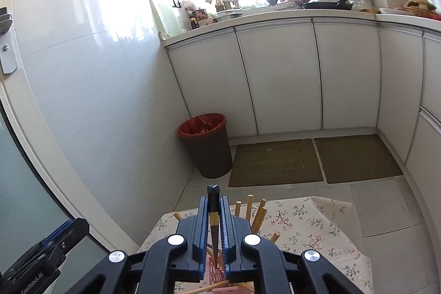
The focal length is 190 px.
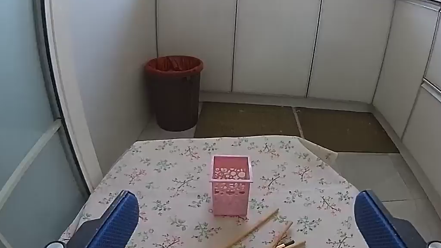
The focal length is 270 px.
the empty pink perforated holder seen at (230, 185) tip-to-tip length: 120 millimeters.
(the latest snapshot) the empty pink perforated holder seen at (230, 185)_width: 69 millimeters.
